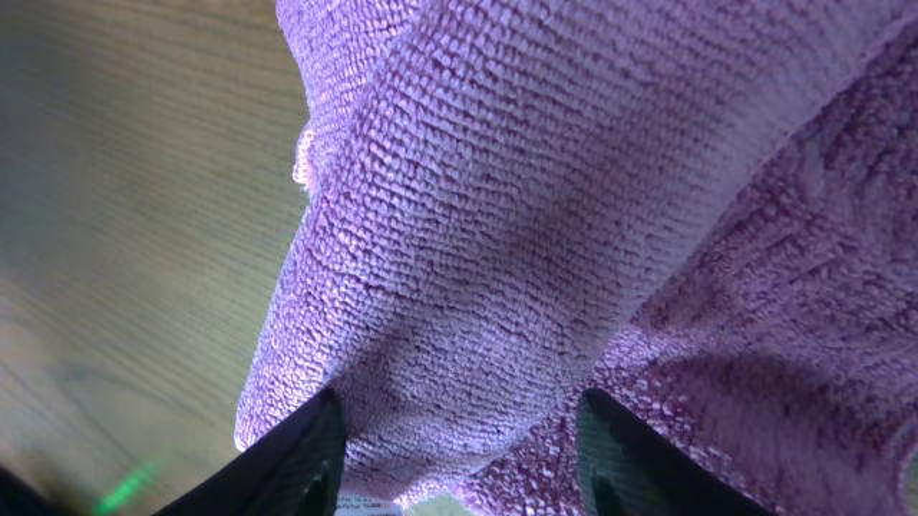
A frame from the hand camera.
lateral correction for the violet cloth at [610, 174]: right
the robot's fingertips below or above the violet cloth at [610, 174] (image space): below
